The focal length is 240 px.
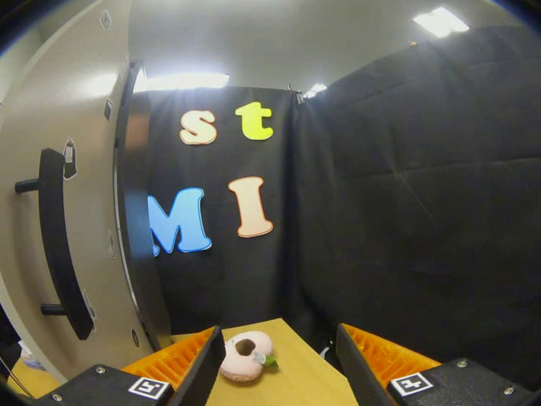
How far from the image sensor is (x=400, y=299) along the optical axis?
0.578 metres

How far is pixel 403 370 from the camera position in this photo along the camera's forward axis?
0.223 ft

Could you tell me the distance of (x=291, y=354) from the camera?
550 millimetres

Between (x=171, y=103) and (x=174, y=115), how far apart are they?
8.5cm

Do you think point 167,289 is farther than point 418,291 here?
Yes

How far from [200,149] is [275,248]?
22.87 inches

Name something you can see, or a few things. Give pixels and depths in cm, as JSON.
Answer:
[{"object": "pink plush slipper", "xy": [245, 356], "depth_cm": 47.5}]

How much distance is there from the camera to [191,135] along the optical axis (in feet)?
3.137

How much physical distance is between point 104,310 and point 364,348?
0.310 m

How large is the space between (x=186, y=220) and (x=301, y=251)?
1.629ft

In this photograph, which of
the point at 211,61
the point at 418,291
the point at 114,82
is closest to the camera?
the point at 114,82

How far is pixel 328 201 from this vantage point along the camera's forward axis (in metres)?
0.875

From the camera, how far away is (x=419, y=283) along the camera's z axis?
53.7 centimetres

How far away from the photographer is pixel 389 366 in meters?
0.075

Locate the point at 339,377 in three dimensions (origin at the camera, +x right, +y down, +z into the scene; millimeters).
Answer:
(173, 493, 412)

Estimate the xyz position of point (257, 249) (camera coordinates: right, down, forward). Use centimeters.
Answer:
(-5.5, 21.7, 94.0)

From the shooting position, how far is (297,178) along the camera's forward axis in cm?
101.3
